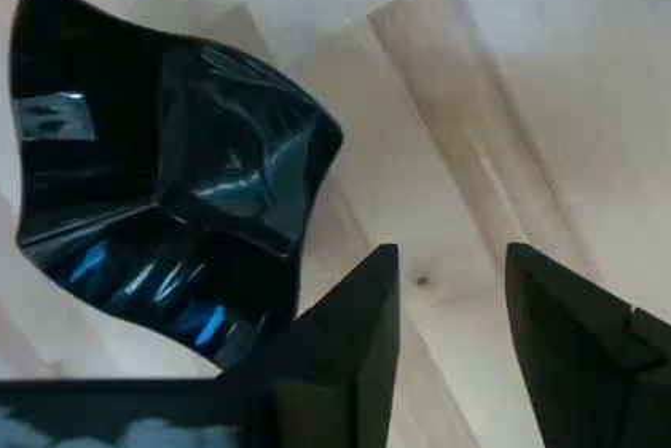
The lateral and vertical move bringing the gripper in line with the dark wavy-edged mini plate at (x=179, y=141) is 6.5 cm to the left and 2.2 cm up.
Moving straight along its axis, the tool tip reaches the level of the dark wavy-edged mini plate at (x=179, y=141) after 2.1 cm.
